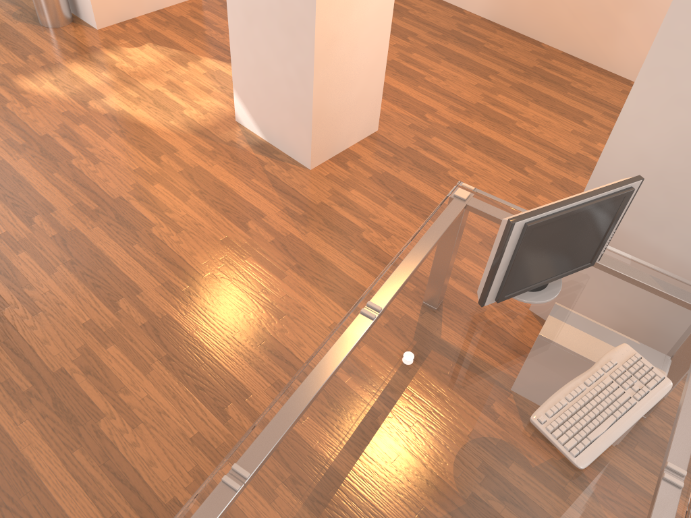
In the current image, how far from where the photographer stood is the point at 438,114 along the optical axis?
4.16 meters

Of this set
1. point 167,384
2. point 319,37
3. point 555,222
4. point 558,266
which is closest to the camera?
point 555,222

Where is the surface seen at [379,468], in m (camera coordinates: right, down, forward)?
(0.09, 0.56, 1.59)

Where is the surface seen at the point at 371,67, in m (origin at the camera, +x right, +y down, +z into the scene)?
(0.15, -1.13, 3.54)

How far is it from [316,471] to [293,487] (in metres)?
0.07

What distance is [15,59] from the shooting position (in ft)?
14.0

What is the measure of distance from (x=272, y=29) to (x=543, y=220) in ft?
6.95

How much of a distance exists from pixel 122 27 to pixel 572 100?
3499 millimetres

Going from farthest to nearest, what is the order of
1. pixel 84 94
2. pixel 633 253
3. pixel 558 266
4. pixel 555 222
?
pixel 84 94 > pixel 633 253 > pixel 558 266 > pixel 555 222

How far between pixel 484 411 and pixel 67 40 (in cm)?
428

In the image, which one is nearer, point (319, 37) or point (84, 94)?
point (319, 37)

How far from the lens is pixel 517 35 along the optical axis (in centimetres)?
509

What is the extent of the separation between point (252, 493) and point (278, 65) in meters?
2.48

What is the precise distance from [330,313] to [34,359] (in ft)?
4.34

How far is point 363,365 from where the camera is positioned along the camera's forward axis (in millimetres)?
1810

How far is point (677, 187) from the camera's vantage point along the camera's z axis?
7.02 feet

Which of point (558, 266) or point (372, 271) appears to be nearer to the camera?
point (558, 266)

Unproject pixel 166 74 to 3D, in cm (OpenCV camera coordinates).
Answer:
(-128, -132, 427)

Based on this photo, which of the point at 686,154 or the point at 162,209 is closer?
the point at 686,154

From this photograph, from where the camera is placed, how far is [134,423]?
2430 mm

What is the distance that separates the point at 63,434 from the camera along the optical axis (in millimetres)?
2377

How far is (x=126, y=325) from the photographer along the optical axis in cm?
276

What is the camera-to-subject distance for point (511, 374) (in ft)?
5.99
